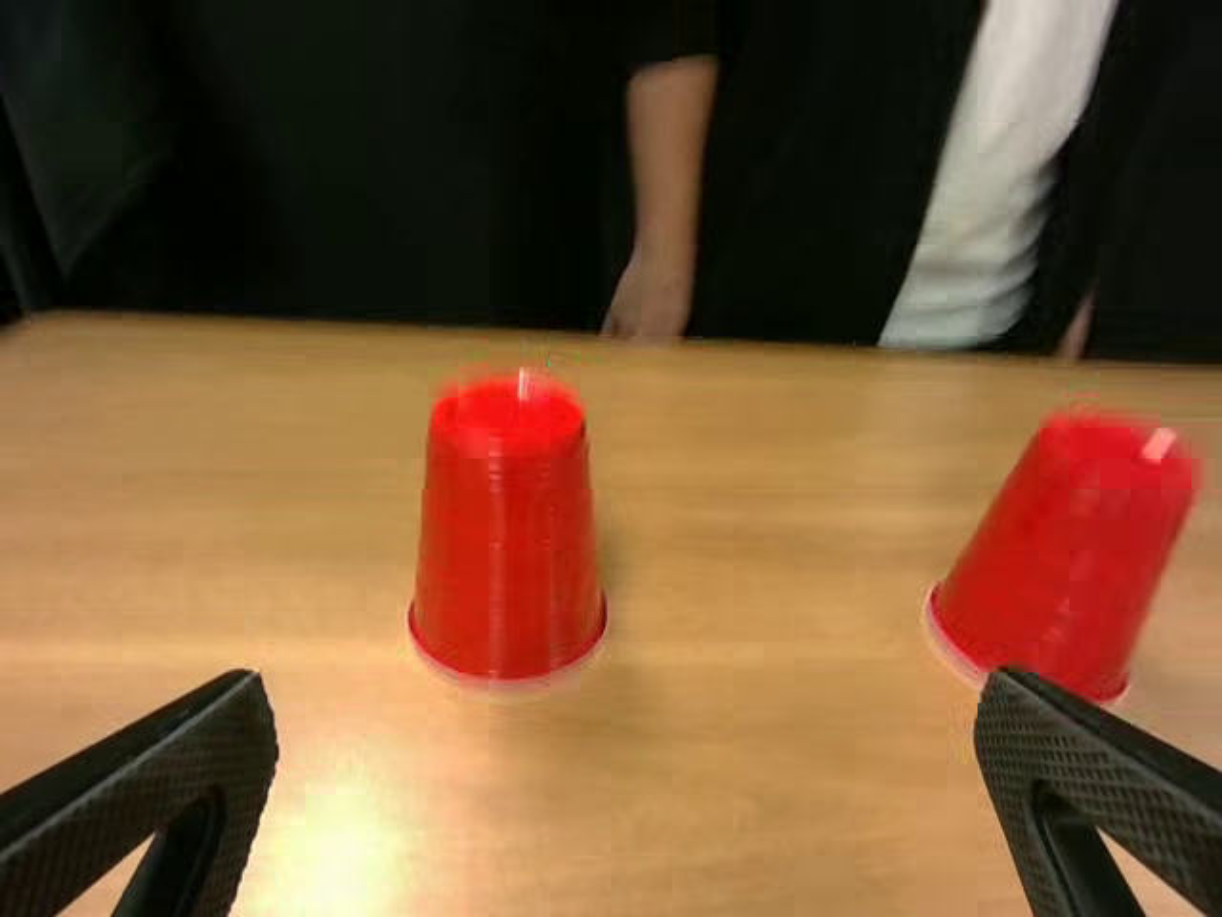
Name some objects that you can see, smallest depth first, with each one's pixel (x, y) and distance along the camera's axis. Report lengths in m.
red plastic cup: [508, 589]; 0.300 m
red plastic cup: [1058, 577]; 0.317 m

